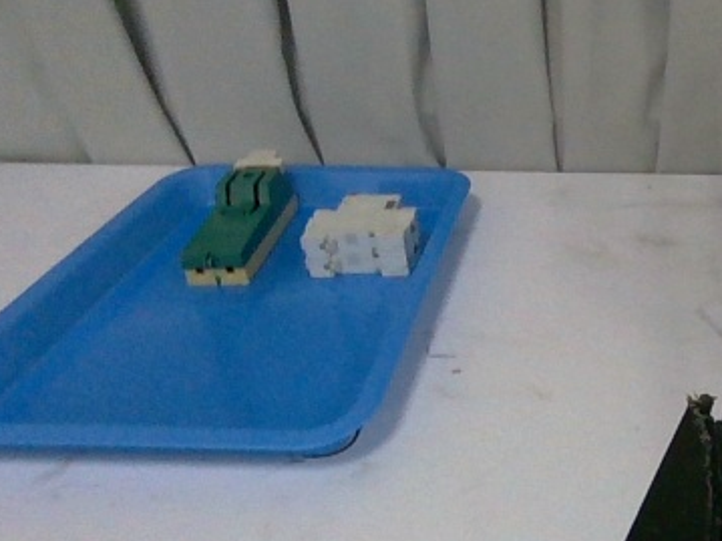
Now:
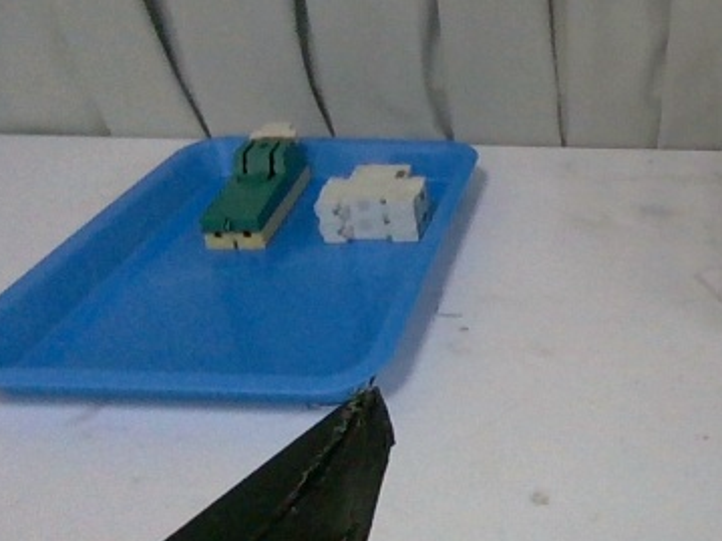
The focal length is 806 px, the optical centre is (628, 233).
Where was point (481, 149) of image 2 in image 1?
[474, 176]
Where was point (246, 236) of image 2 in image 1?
[229, 271]
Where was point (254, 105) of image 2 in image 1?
[239, 131]
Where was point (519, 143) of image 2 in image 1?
[514, 168]
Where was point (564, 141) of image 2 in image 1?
[559, 166]
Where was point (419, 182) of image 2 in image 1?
[409, 212]
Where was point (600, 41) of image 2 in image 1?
[596, 64]
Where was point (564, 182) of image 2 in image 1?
[559, 209]
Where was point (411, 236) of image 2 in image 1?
[401, 270]
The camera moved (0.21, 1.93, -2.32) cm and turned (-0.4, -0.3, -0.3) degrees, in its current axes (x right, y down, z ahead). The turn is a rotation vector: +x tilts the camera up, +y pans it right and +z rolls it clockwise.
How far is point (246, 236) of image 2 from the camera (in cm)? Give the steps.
In image 1: (229, 271)
Lens distortion: small
With the camera's turn undone = (229, 271) rotated by (0.4, 0.3, 0.3) degrees = (234, 263)
Shift in y = 263 - 236 = 27 px
Pixels from centre = 263 - 233 = 30 px
Depth = (focal length * move down - pixels from centre * move ahead) / shift = (806 * 1.93 - 30 * (-2.32)) / 27 = (1555.58 - (-69.6)) / 27 = 1625.18 / 27 = 60.2 cm
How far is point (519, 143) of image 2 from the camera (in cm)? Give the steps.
In image 1: (514, 168)
Lens distortion: small
With the camera's turn undone = (514, 168) rotated by (0.4, 0.3, 0.3) degrees = (519, 162)
Shift in y = 162 - 143 = 19 px
Pixels from centre = 162 - 233 = -71 px
Depth = (focal length * move down - pixels from centre * move ahead) / shift = (806 * 1.93 - (-71) * (-2.32)) / 19 = (1555.58 - 164.72) / 19 = 1390.86 / 19 = 73.2 cm
